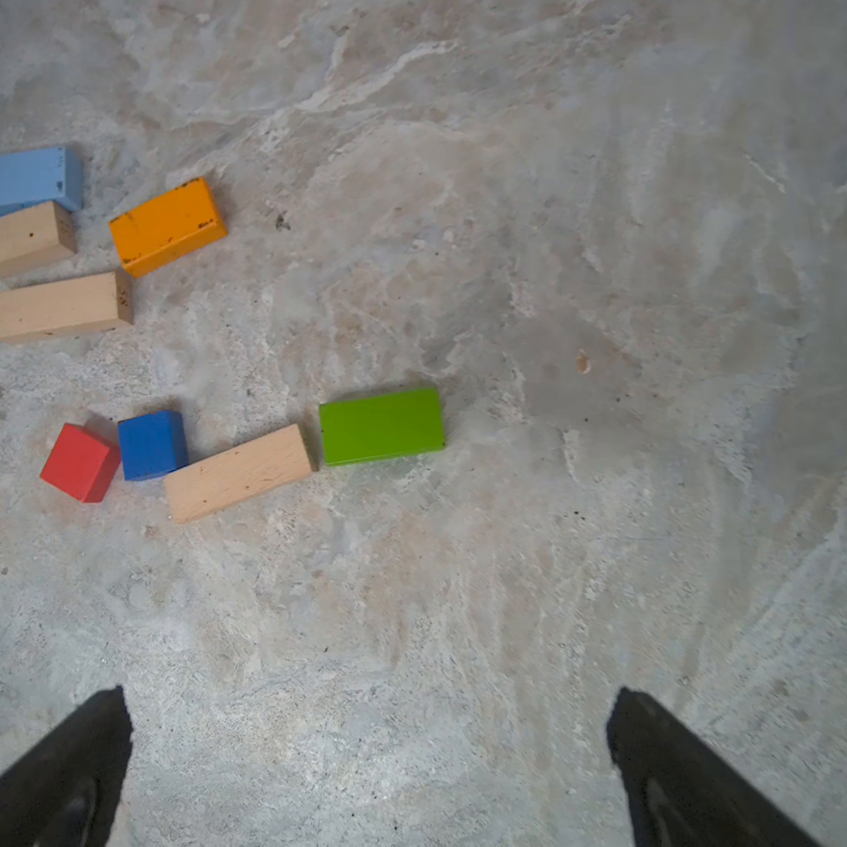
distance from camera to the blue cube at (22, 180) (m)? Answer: 0.285 m.
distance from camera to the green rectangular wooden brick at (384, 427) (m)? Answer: 0.247 m.
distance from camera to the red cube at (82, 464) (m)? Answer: 0.265 m.
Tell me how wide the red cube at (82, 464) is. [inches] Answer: 1.3 in.
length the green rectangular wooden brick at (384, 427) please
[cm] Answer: 5.9 cm.
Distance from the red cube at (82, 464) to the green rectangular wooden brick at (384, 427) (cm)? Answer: 16.1 cm.
